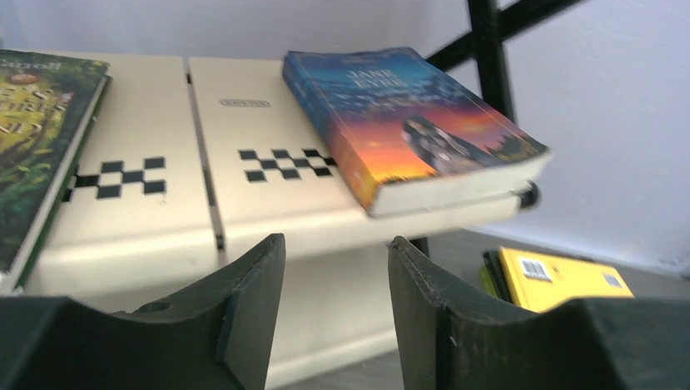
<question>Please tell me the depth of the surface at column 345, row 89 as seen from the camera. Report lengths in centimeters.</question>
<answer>About 30.8 cm.</answer>
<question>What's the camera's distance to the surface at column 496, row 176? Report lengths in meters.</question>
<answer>About 0.253 m.</answer>
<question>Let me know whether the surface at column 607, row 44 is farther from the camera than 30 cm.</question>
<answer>Yes.</answer>
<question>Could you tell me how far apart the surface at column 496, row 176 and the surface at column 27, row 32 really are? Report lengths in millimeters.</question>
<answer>About 627 mm.</answer>
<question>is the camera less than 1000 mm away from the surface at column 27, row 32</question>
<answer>Yes.</answer>
